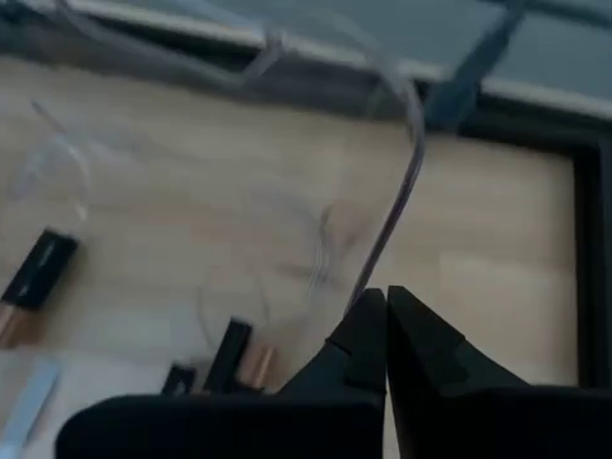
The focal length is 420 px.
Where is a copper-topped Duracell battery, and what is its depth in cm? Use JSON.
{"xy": [10, 318], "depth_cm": 16.6}
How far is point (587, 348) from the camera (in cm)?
18.8
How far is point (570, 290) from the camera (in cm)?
19.8
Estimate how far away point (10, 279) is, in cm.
17.5
